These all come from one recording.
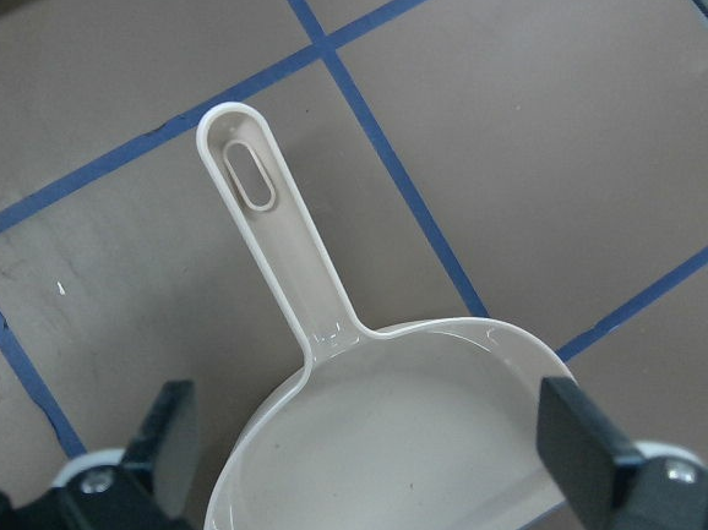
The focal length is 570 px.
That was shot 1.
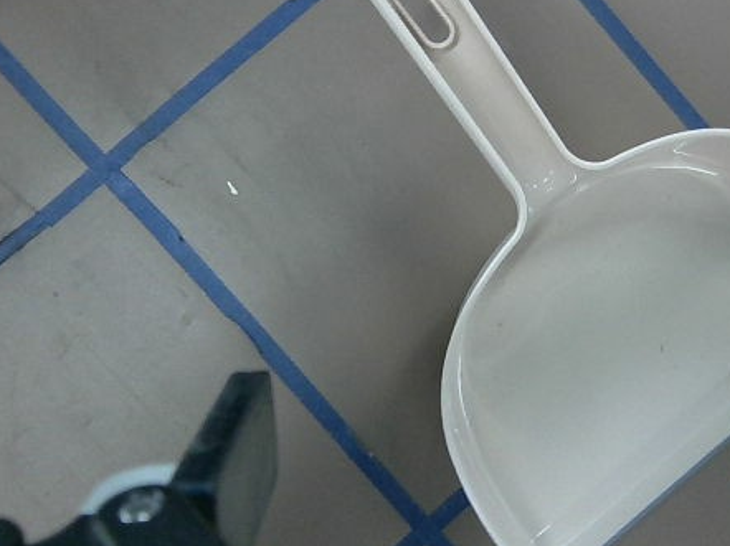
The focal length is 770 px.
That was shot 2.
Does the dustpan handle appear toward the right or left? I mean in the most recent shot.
right
